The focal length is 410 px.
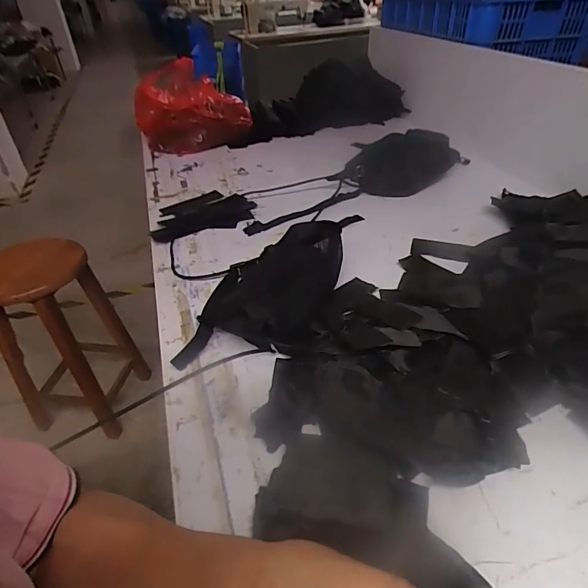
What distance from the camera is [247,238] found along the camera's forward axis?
855mm

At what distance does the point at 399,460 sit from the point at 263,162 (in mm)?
962

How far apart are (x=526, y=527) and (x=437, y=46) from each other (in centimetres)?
132.1

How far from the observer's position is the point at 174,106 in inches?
49.66

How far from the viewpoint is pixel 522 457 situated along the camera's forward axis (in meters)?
0.438

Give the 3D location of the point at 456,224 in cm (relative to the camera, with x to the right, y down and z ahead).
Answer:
(32.8, -14.0, 83.7)

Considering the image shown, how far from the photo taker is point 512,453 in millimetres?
436

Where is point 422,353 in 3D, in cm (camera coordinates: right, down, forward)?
(15.8, 7.4, 51.2)

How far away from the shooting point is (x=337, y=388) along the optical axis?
0.495 m

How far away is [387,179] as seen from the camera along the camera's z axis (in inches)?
38.15

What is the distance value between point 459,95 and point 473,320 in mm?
1075

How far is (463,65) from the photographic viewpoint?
1237mm

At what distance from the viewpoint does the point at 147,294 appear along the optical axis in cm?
208.3

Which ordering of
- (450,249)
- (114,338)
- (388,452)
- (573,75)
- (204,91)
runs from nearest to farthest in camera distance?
(388,452) → (450,249) → (573,75) → (204,91) → (114,338)

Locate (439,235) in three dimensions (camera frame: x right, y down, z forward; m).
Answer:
(0.282, -0.114, 0.805)

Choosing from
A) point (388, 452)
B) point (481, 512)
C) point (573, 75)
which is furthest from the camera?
point (573, 75)

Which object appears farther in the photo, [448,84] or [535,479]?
[448,84]

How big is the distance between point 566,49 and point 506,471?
4.513 ft

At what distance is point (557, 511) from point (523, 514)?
34mm

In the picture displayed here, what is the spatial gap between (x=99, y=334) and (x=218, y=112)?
0.837m

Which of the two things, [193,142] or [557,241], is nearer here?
[557,241]

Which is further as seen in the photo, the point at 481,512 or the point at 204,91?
the point at 204,91

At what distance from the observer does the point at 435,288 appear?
0.659 m
